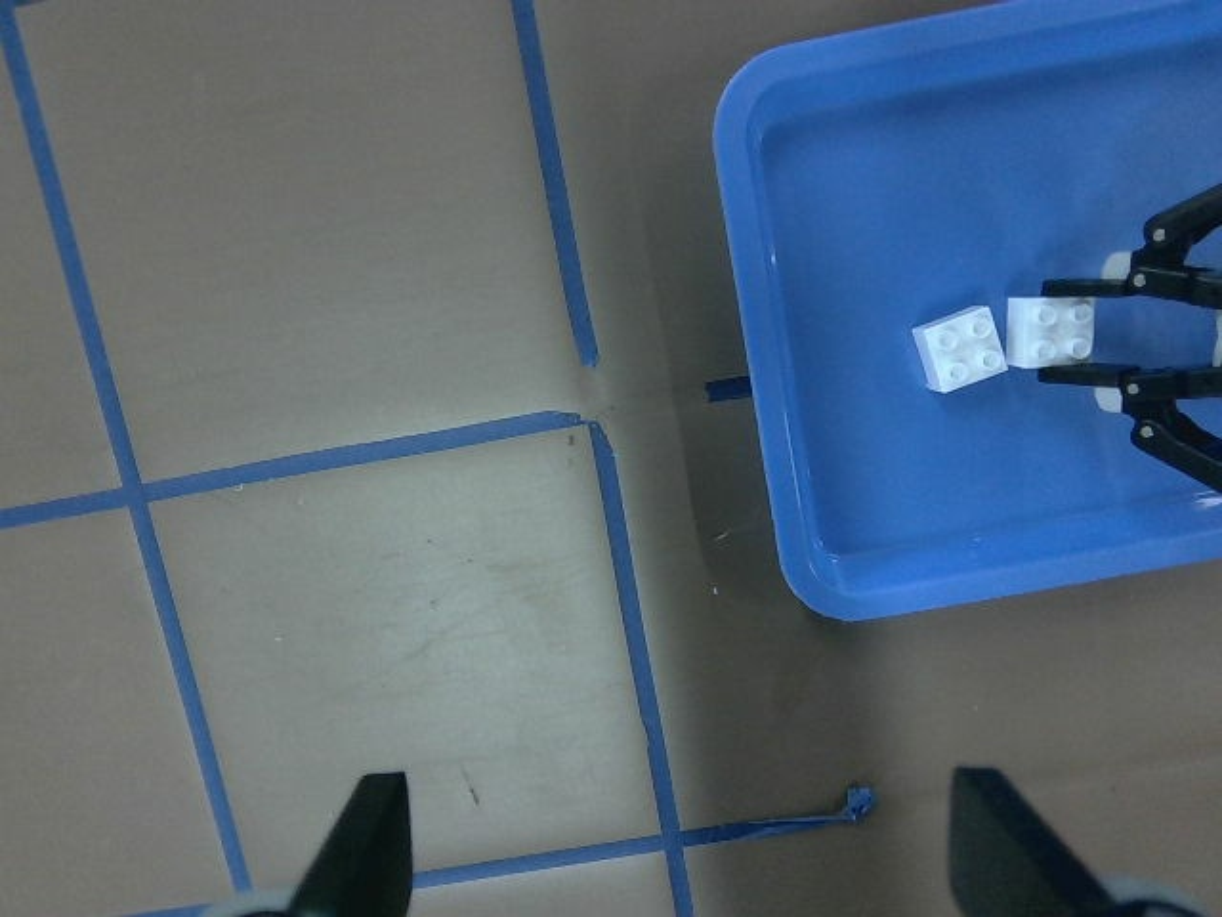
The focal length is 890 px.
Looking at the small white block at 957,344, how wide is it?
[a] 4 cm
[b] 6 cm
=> a
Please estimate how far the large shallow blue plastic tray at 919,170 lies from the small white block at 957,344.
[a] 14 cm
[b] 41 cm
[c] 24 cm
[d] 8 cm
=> d
